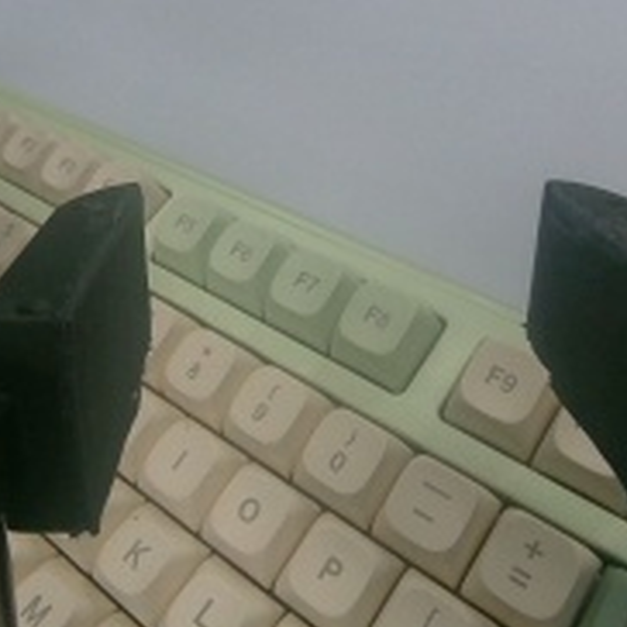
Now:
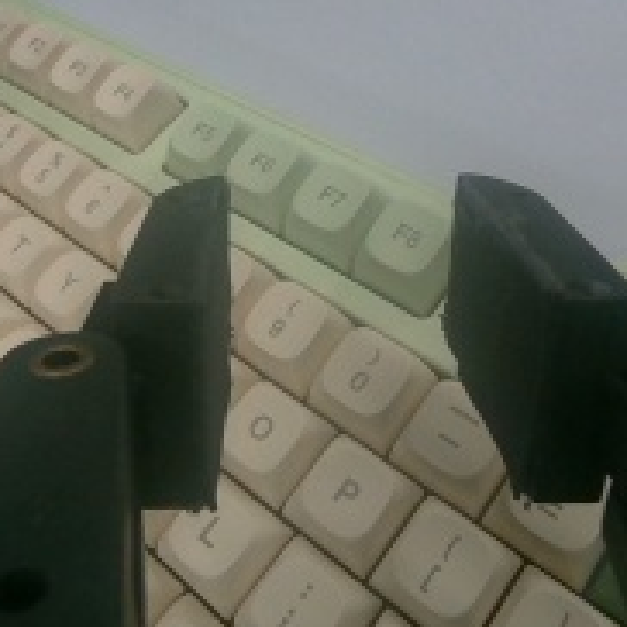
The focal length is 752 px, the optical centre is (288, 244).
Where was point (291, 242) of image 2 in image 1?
[272, 325]
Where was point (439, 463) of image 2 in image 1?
[416, 538]
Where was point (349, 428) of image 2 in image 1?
[332, 506]
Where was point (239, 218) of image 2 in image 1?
[223, 303]
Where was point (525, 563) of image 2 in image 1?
out of view
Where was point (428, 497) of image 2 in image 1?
[409, 570]
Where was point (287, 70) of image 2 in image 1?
[269, 147]
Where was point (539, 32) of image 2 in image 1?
[505, 96]
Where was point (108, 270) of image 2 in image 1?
hidden
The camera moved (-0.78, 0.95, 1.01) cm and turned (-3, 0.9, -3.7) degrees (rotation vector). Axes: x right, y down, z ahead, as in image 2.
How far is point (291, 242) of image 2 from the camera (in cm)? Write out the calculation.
Match in image 1: (272, 325)
Lens distortion: small
With the camera's turn undone = (272, 325) rotated by (3, -0.9, 3.7) degrees = (256, 284)
Disparity in y = 284 − 242 = 42 px
Pixels from centre = 284 − 244 = 40 px
Depth = (focal length × move down − pixels from centre × move ahead) / disparity = (752 × 0.95 − 40 × 1.01) / 42 = (714.4 − 40.4) / 42 = 674 / 42 = 16.0 cm
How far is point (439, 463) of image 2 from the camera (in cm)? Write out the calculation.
Match in image 1: (416, 538)
Lens distortion: small
With the camera's turn undone = (416, 538) rotated by (3, -0.9, 3.7) degrees = (384, 500)
Disparity in x = 384 − 439 = -55 px
Pixels from centre = 384 − 288 = 96 px
Depth = (focal length × move right − pixels from centre × move ahead) / disparity = (752 × (-0.78) − 96 × 1.01) / (-55) = (-586.56 − 96.96) / (-55) = -683.52 / (-55) = 12.4 cm
